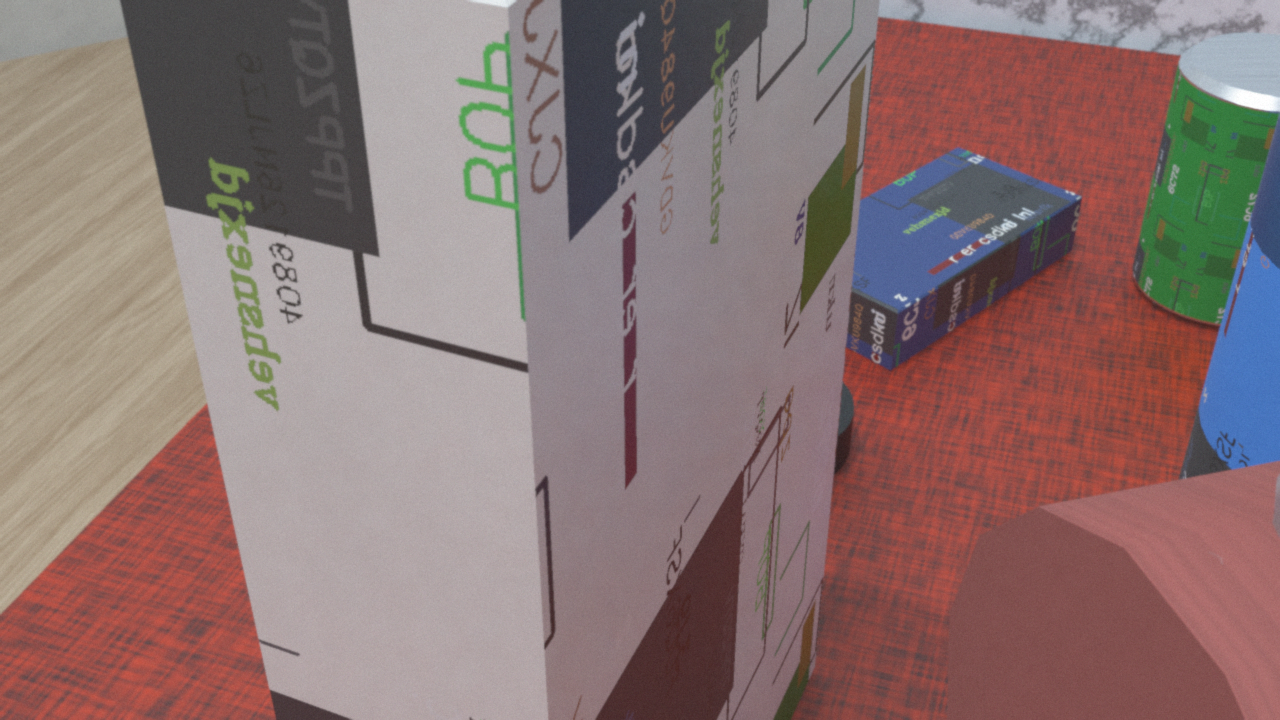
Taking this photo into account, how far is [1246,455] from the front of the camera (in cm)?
41.5

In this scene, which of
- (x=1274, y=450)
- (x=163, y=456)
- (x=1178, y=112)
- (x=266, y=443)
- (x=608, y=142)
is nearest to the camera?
(x=608, y=142)

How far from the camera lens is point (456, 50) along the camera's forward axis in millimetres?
180

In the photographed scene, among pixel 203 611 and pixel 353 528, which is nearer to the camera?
pixel 353 528

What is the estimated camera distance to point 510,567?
22.9 cm

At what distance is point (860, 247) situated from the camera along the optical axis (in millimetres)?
639

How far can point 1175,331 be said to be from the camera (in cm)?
63.9

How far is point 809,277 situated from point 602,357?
0.415 feet

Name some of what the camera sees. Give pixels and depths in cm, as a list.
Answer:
- box [949,250]: 63.7 cm

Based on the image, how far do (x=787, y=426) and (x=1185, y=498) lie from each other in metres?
0.162

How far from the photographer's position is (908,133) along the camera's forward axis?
79.5cm

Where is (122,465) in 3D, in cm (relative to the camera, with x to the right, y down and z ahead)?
(-67.2, 13.7, 189.9)

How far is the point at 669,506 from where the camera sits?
0.929ft

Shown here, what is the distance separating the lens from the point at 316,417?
0.749 feet

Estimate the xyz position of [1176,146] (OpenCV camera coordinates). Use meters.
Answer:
(0.226, -0.090, 0.615)

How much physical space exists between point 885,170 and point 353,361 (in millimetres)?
577

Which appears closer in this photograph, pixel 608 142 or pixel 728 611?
pixel 608 142

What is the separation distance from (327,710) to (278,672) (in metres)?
0.012
